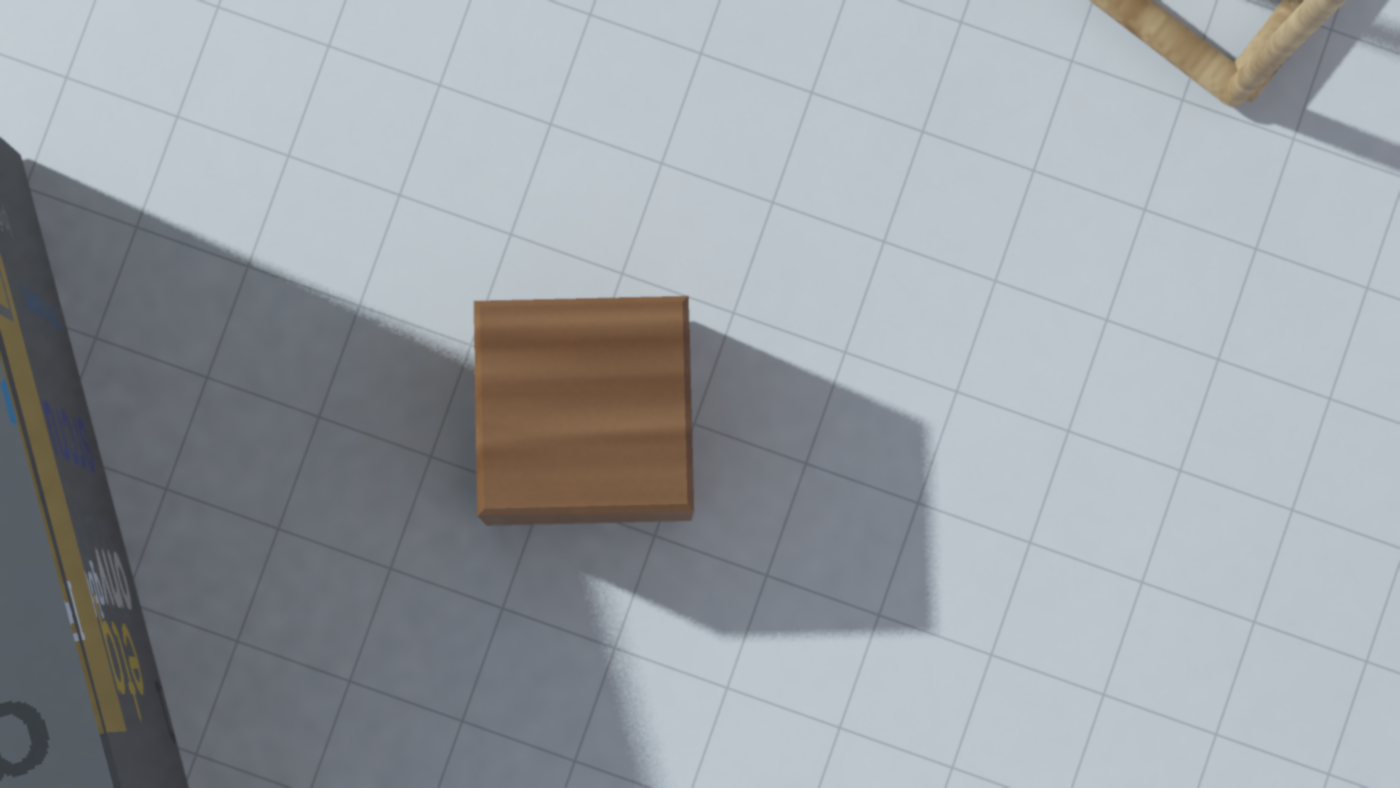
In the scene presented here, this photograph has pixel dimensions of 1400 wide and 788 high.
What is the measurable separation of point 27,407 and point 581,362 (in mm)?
74

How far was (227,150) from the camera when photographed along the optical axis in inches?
20.02

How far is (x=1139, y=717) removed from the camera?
0.504 metres

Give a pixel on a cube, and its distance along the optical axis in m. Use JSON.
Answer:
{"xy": [583, 410], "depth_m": 0.478}

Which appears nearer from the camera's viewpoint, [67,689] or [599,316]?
[67,689]

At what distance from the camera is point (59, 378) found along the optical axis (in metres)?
0.483

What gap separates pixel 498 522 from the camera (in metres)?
0.495

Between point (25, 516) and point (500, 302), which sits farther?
point (500, 302)

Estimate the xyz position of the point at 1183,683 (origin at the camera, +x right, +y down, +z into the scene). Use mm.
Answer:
(67, 40, 504)

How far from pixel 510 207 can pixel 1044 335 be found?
0.077m

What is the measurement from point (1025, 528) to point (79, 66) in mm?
147

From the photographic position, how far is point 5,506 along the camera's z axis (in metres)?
0.440

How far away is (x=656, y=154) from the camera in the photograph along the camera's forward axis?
50.9 centimetres

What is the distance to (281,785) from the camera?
501 millimetres

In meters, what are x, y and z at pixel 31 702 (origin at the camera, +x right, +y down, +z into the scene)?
(-0.081, 0.037, 0.438)

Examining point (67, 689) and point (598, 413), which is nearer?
point (67, 689)

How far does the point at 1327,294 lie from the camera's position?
0.509m

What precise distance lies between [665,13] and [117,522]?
4.11 inches
